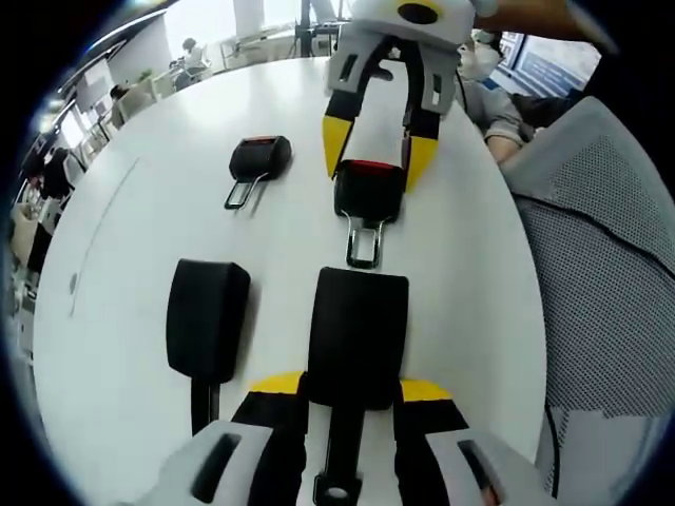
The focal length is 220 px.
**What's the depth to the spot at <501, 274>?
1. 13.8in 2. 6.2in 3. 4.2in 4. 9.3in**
2.

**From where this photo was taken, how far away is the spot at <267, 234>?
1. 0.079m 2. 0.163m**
2.

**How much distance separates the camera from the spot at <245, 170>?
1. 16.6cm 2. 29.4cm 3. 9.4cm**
1.

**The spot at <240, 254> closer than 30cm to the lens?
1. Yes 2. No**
1.

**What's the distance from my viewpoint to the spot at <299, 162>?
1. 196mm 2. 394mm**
1.

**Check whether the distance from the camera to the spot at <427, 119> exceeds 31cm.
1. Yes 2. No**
2.

